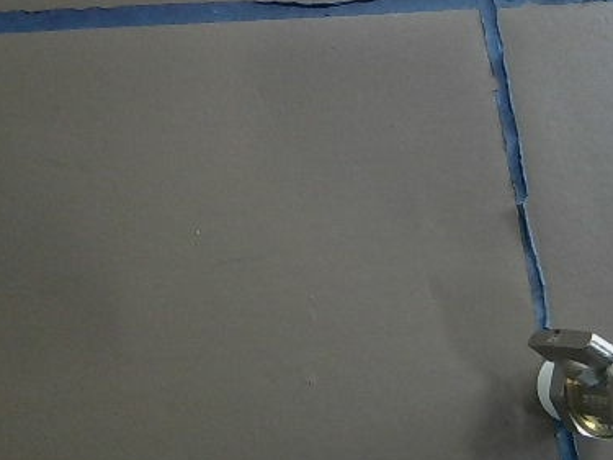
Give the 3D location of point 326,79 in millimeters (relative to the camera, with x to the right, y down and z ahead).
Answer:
(9, -71, 355)

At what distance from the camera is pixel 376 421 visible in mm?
338

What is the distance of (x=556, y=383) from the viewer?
328 millimetres

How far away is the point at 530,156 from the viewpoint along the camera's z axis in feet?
1.21

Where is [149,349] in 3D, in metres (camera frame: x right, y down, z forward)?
(-0.065, 0.050, 0.326)

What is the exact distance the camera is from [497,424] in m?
0.35

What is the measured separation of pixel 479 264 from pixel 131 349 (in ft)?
0.53

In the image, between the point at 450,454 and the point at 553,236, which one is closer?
the point at 450,454

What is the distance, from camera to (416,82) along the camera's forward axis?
1.191ft

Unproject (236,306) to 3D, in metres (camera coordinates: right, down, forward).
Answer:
(-0.030, 0.033, 0.334)

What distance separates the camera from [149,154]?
33.6 centimetres

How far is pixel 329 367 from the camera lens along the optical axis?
338mm

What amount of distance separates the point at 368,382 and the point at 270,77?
145mm

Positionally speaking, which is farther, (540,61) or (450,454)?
(540,61)

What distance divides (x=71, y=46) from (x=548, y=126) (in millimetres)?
228

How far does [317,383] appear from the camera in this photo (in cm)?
33.6

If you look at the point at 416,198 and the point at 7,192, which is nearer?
the point at 7,192

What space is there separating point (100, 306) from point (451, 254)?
0.518 feet

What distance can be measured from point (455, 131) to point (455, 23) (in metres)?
0.06

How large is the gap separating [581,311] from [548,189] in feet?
0.20

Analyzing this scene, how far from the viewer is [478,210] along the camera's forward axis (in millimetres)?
360
